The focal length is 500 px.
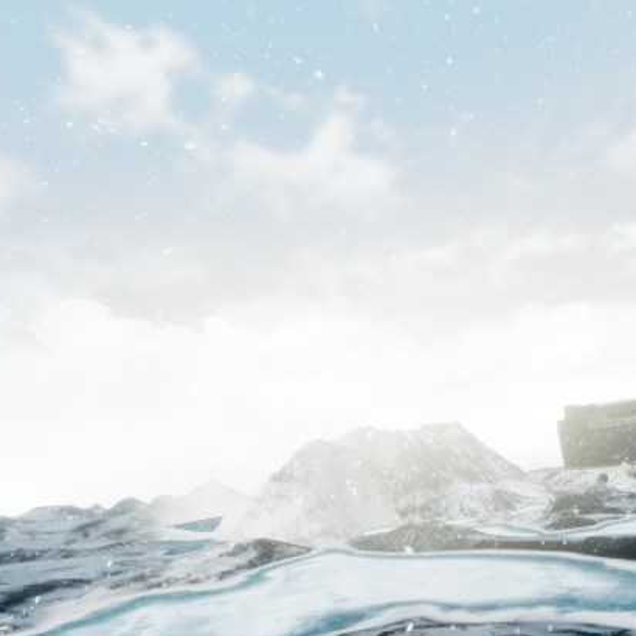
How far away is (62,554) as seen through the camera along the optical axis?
98.1ft

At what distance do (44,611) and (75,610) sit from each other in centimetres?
95

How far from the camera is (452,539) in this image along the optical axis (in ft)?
55.0

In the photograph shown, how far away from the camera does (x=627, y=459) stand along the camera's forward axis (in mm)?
32095

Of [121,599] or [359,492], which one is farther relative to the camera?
[359,492]

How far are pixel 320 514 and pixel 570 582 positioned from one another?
50.1 ft

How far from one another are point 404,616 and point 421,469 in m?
20.0

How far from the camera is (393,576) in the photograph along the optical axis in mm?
14835

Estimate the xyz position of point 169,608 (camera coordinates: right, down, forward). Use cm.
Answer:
(-444, 895, 1453)

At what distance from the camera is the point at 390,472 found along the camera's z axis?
31.9 metres

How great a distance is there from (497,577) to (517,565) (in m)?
1.19

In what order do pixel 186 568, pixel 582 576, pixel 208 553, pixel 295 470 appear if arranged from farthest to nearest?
pixel 295 470
pixel 208 553
pixel 186 568
pixel 582 576

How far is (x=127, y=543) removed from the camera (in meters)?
32.6

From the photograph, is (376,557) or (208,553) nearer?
(376,557)

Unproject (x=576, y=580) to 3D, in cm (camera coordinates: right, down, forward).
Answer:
(663, 681, 1148)

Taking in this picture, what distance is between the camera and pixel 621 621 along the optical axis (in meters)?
8.07

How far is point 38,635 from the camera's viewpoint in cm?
1328

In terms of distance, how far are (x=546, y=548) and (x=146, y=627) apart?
39.2ft

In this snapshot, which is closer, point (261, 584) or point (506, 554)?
point (506, 554)

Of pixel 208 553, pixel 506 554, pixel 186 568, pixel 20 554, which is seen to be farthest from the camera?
pixel 20 554

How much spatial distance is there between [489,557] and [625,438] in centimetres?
2393

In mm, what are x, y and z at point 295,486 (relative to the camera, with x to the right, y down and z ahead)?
(-1147, 9621, 26834)

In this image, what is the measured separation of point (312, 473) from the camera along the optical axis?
27.8 meters
